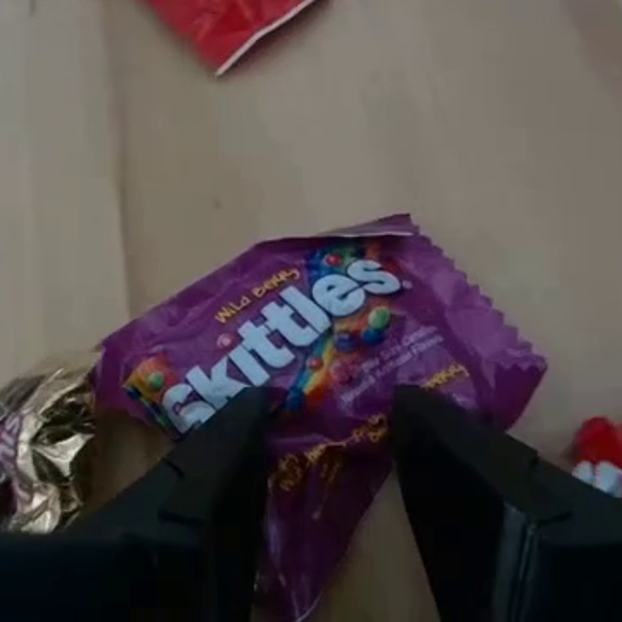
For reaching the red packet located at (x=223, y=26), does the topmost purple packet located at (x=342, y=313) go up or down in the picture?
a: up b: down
a
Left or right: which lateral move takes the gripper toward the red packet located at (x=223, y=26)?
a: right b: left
b
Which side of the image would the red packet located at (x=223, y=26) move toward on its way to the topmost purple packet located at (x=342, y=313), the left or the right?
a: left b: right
b
